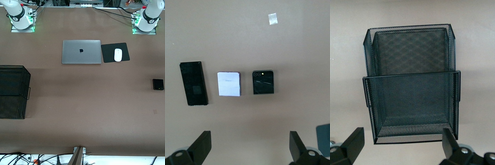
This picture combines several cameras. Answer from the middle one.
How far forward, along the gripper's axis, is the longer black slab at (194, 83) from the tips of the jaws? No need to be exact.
~300 millimeters
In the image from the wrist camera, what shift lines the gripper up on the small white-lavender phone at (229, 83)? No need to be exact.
left: 92 millimeters, then up: 38 millimeters
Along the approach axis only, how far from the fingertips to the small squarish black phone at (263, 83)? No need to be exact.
~300 millimeters
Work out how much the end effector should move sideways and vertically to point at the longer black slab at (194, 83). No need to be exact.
left: 215 millimeters, then up: 37 millimeters
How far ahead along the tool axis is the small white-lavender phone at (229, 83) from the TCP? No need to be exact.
~295 millimeters
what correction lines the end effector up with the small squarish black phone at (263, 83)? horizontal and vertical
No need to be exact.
right: 27 millimeters, then up: 40 millimeters
